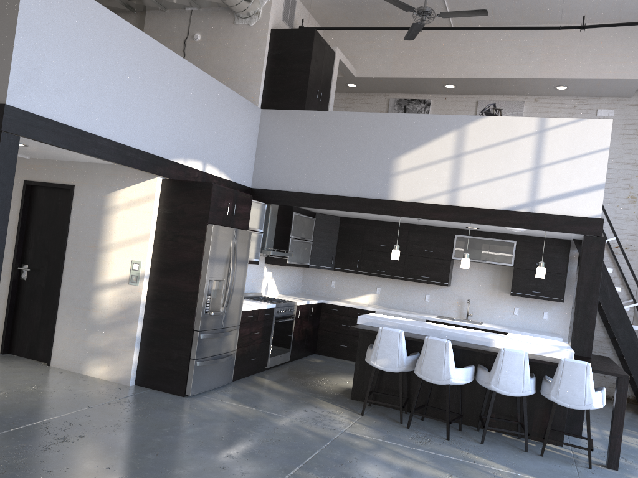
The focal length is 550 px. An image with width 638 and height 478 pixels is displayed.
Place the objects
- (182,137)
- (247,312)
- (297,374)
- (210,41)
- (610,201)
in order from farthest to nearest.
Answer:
(610,201) > (210,41) > (297,374) > (247,312) > (182,137)

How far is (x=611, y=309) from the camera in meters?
7.54

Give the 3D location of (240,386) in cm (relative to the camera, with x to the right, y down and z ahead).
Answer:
(-89, 158, 630)

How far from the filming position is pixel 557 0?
24.5 ft

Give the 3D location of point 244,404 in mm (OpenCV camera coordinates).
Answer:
(-752, 1591, 5581)

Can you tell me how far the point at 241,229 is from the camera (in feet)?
20.0

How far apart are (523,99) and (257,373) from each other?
6093 millimetres

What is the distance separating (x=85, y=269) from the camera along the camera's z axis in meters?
6.01

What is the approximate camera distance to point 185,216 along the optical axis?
5686mm

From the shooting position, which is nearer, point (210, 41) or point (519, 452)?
point (519, 452)

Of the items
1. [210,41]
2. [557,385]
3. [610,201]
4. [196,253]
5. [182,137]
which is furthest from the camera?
[610,201]

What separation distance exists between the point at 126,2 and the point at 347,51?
3514 millimetres

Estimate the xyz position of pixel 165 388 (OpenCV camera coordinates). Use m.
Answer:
(-1.57, 1.44, 5.65)

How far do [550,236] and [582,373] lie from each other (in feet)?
10.4

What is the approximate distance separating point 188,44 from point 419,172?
397 cm

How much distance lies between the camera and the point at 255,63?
25.2ft

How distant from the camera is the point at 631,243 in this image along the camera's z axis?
8351 mm

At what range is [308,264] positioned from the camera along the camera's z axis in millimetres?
8971

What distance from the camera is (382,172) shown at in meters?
6.97

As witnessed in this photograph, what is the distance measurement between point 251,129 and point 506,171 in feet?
10.9

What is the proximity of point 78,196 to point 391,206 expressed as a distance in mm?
3646

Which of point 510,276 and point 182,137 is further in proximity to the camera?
point 510,276

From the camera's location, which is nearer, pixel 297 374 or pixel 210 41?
pixel 297 374
